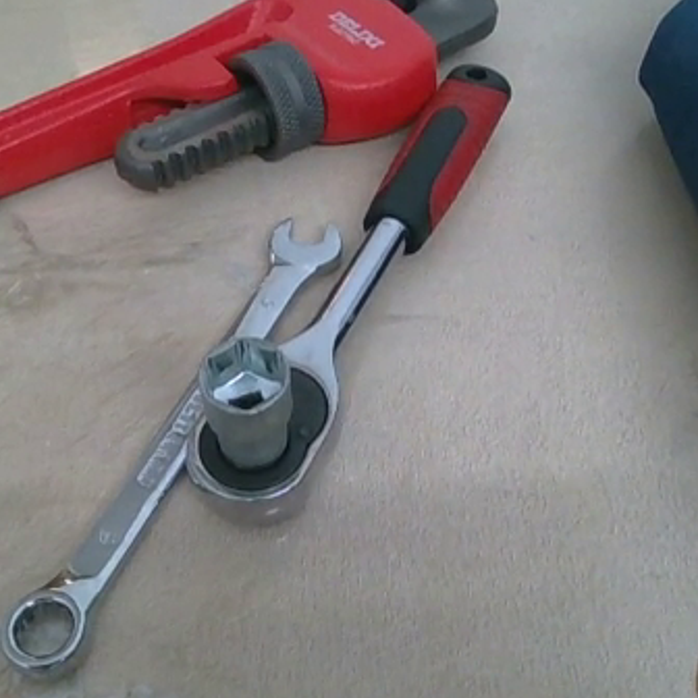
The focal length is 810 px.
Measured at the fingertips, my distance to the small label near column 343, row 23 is 8 inches.
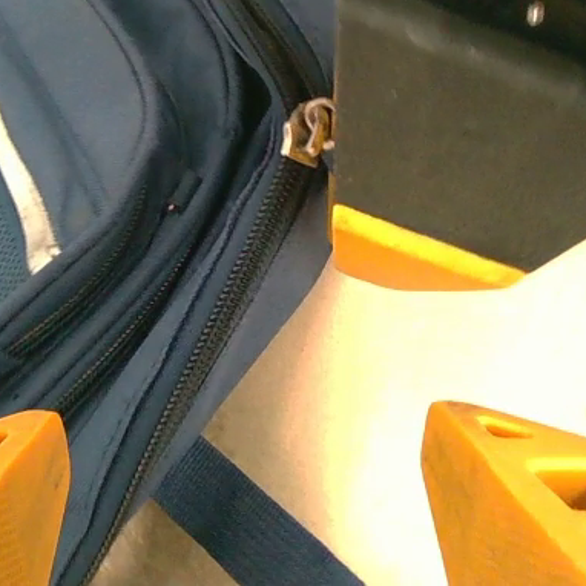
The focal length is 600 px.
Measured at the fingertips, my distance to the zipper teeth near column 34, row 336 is 3 inches.
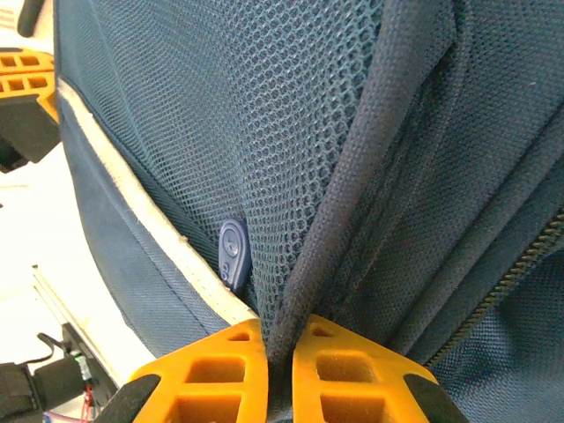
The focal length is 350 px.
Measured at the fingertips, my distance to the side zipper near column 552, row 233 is 3 inches.
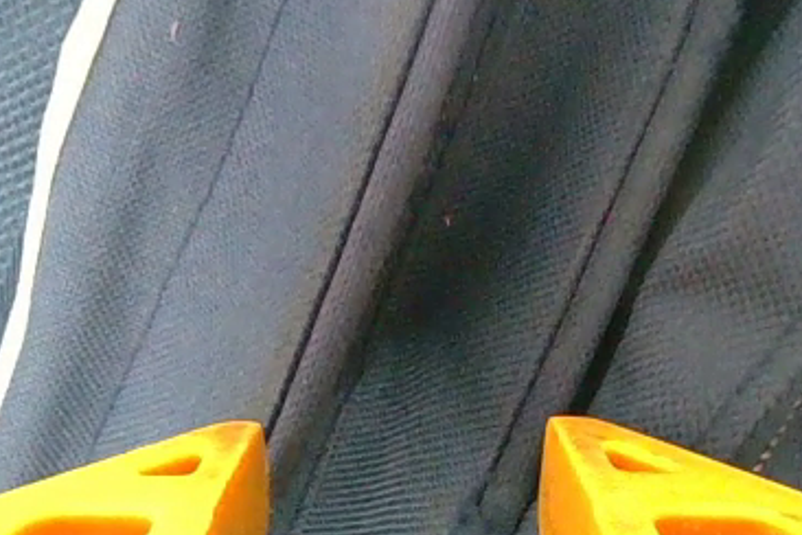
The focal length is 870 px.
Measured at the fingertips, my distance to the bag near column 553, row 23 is 2 inches.
